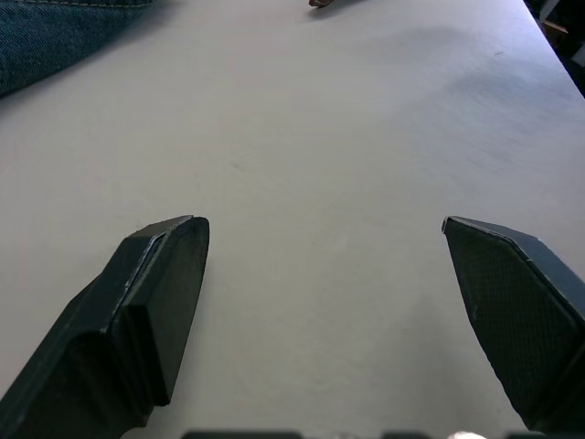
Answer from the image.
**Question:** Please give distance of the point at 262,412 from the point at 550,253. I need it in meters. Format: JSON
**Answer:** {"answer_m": 0.078}

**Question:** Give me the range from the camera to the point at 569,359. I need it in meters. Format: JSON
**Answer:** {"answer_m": 0.060}

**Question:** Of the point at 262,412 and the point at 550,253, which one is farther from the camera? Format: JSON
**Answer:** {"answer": "point at 262,412"}

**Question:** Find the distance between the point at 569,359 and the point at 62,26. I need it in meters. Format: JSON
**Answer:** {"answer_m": 0.253}

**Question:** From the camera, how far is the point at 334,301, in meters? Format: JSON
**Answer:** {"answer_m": 0.121}

